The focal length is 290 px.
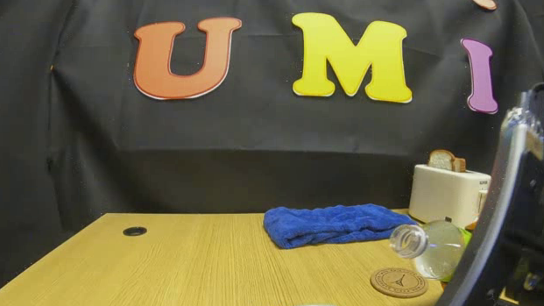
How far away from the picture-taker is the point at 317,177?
0.68m

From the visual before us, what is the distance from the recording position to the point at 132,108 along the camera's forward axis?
664 millimetres

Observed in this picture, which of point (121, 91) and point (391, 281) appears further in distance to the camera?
point (121, 91)

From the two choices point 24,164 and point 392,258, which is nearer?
point 392,258

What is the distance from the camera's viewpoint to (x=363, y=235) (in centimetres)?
50.2

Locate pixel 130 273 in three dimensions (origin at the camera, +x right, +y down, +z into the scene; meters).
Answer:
(-0.210, 0.194, 0.336)

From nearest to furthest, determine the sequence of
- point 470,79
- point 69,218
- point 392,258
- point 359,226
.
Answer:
point 392,258 → point 359,226 → point 69,218 → point 470,79

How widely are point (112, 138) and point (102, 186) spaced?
15.4 centimetres

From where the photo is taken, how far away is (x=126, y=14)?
2.243 ft

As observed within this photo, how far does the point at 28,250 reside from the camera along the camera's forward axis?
488 mm

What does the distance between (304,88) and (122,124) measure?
47.7cm

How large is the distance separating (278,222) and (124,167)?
0.43 meters

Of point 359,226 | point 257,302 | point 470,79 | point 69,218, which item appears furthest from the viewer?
point 470,79

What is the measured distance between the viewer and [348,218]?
561 mm

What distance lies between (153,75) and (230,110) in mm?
241

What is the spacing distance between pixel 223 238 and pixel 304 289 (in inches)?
9.00

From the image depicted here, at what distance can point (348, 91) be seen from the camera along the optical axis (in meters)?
0.69

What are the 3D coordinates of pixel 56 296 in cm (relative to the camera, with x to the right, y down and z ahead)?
(-28.3, 19.6, 23.6)

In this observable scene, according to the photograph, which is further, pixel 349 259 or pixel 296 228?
pixel 296 228

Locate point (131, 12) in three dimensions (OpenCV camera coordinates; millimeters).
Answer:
(-412, -516, 687)

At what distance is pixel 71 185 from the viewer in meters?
0.64

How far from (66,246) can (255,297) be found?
389 millimetres

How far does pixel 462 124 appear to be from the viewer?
0.70 m
